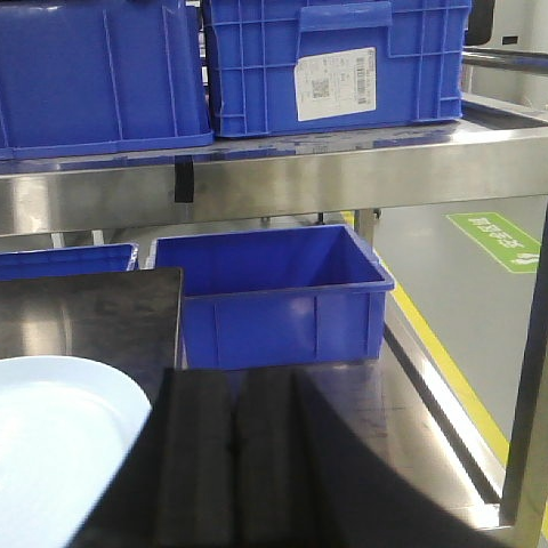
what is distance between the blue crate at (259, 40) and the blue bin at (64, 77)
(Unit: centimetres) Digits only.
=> 23.0
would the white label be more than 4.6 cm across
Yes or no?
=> Yes.
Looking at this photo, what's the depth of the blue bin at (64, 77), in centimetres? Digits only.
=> 66.5
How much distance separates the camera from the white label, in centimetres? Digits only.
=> 69.7
